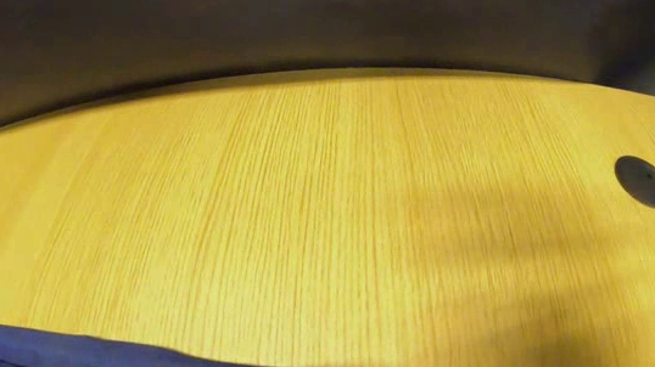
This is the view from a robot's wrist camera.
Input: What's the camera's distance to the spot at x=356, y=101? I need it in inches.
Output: The camera is 12 inches from the spot at x=356, y=101.
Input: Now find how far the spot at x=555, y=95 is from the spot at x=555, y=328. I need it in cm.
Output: Best guess: 25 centimeters.
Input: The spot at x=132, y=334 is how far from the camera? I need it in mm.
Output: The depth is 179 millimeters.
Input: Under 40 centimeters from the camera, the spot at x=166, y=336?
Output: yes
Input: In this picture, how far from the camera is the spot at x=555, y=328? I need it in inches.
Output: The spot at x=555, y=328 sits about 6 inches away.
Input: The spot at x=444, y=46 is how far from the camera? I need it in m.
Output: The camera is 0.30 meters from the spot at x=444, y=46.
